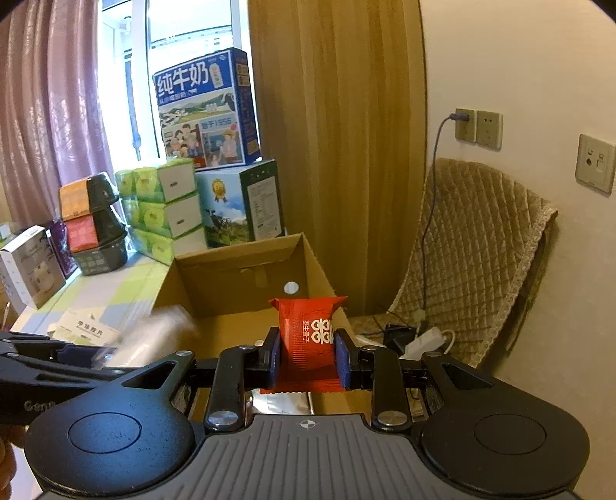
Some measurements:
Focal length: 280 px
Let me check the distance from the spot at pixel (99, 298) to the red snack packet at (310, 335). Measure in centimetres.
around 66.1 centimetres
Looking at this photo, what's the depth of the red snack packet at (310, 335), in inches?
around 5.3 inches
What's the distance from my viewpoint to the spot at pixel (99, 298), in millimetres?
around 564 millimetres
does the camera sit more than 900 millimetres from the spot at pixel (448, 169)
no
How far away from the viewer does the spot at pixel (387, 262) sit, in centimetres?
around 97.8 centimetres
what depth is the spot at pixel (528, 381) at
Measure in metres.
around 0.502 metres
